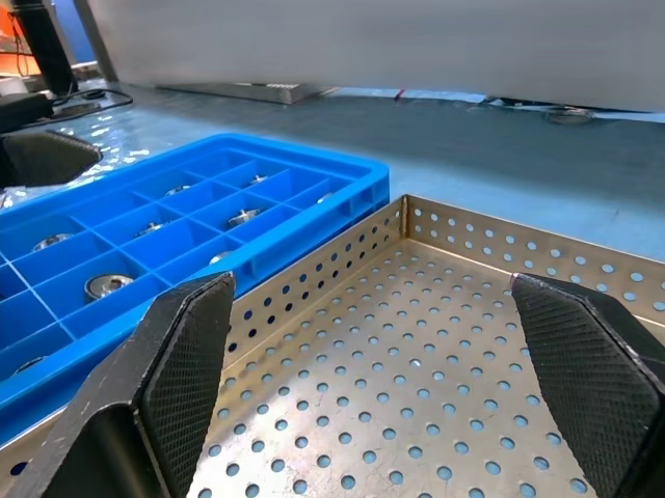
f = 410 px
1. From the camera, how far is pixel column 483, row 346 in cm? Leave out the unit.
23.9
2. Could you estimate how far pixel column 184, row 405 is from the camera in cm? Leave out the unit.
7.0
3. Is pixel column 408, row 198 nearer the camera than pixel column 91, row 30, or is it the reverse?
pixel column 408, row 198
4. Distance of pixel column 484, row 325 from camera < 10 centimetres?
no
5. Which object lies further away from the lens, pixel column 348, row 202 or pixel column 82, row 191?
pixel column 82, row 191
6. Could you work out the distance between pixel column 408, row 198 and pixel column 483, row 346 in cm? Leave out the unit.
13.5
